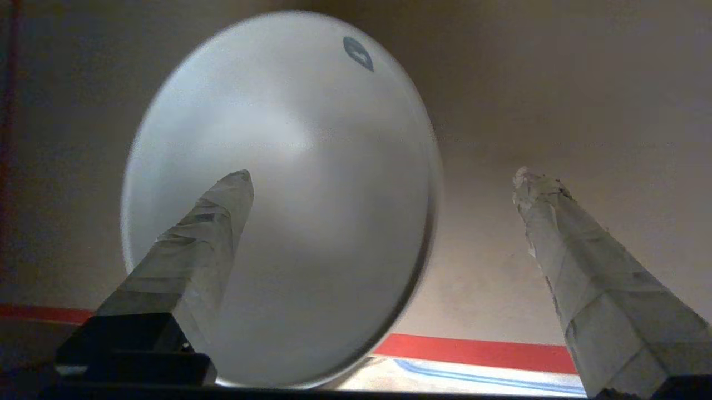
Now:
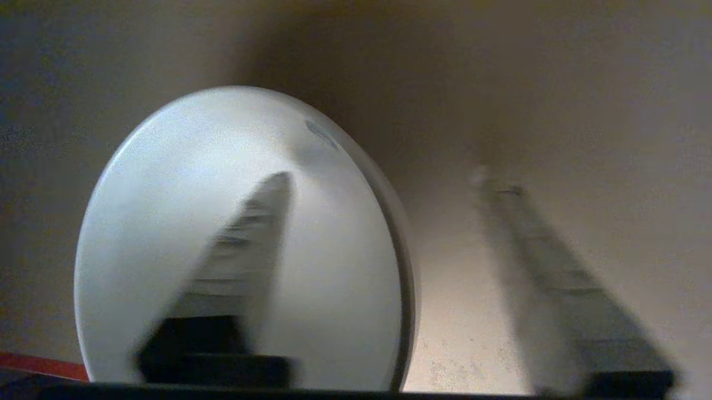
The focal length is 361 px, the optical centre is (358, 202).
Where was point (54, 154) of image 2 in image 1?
[94, 123]
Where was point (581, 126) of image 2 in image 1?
[604, 50]
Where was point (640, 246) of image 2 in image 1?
[670, 159]
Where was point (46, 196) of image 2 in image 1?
[85, 162]
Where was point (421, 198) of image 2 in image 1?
[447, 132]
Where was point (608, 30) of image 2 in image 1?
out of view
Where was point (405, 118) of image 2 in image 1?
[430, 58]
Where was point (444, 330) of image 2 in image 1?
[472, 258]
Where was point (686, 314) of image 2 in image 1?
out of view
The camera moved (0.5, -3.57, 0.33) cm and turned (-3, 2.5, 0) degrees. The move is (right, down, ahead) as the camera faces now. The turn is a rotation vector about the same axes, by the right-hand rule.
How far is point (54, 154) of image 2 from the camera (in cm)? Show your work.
Same point in image 1: (94, 123)
Lens distortion: small
With the camera's turn undone = (94, 123) rotated by (3, -2.5, 0) degrees = (65, 100)
Disparity in y = 100 - 154 = -54 px
Pixels from centre = 100 - 202 = -102 px
Depth = (focal length * move down - pixels from centre * move ahead) / disparity = (361 * (-3.57) - (-102) * 0.33) / (-54) = (-1288.77 - (-33.66)) / (-54) = -1255.11 / (-54) = 23.2 cm
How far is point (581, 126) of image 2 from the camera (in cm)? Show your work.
Same point in image 1: (604, 50)
Lens distortion: small
With the camera's turn undone = (604, 50) rotated by (3, -2.5, 0) degrees = (587, 32)
Disparity in y = 32 - 126 = -94 px
Pixels from centre = 32 - 202 = -170 px
Depth = (focal length * move down - pixels from centre * move ahead) / disparity = (361 * (-3.57) - (-170) * 0.33) / (-94) = (-1288.77 - (-56.1)) / (-94) = -1232.67 / (-94) = 13.1 cm
